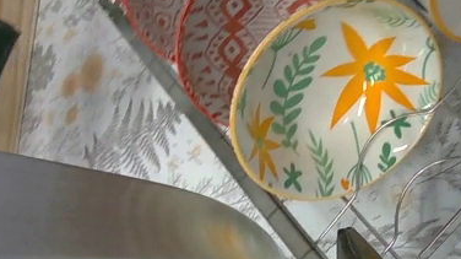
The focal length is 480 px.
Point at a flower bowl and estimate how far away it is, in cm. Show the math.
Location: (351, 63)
Opposite edges: (234, 147), (437, 46)
Size in the image = sqrt((437 - 234)^2 + (147 - 46)^2) = 227 px
Physical size: about 11.8 cm
Depth = focal length * physical size / size in the image = 480 * 11.8 / 227 = 25.0 cm
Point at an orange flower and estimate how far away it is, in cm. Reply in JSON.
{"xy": [375, 71], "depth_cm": 27.9}
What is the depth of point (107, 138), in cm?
51.3
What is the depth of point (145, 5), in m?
0.308
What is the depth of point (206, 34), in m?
0.274
